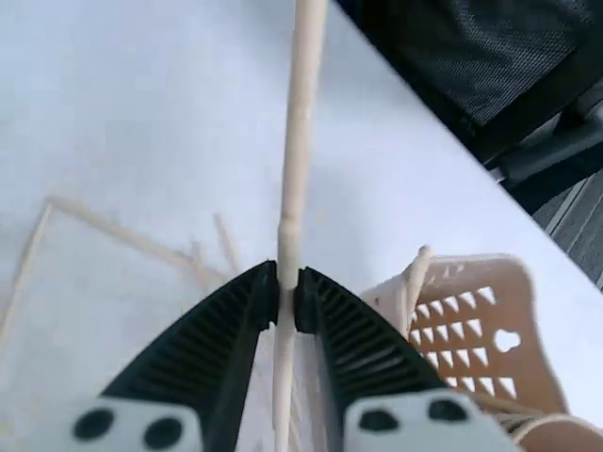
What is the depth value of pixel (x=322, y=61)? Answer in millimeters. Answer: 416 millimeters
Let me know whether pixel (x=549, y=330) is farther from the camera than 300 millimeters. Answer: yes
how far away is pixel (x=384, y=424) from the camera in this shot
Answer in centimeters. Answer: 7.6 centimeters
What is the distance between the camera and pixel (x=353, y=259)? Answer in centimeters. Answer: 36.2 centimeters
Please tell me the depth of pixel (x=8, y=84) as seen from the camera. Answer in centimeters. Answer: 31.3 centimeters
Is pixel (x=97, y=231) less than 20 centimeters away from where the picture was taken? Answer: no
